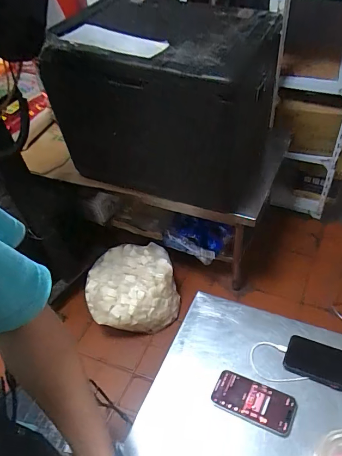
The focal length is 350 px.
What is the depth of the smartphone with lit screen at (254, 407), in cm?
62.6
